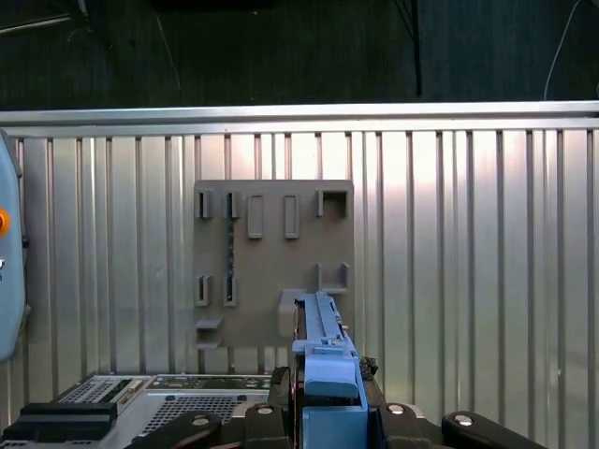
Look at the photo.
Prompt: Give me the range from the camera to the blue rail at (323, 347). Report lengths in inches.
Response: About 5.8 inches.

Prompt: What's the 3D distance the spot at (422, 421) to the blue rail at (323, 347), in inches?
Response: That's roughly 1.9 inches.

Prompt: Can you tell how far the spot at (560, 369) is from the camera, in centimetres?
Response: Maybe 48.7 centimetres.

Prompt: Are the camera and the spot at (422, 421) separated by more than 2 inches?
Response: Yes

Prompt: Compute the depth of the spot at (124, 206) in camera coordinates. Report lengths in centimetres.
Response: I'd say 48.7 centimetres.

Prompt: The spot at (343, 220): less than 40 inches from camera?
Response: Yes

